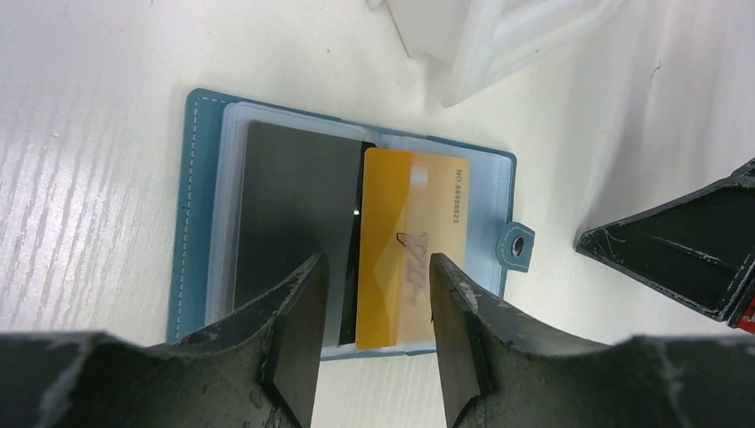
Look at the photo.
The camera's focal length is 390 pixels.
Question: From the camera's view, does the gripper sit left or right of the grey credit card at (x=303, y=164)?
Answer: right

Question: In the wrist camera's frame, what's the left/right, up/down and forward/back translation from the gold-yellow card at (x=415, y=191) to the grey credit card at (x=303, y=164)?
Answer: 1.8 inches left, 0.4 inches up, 0.6 inches back

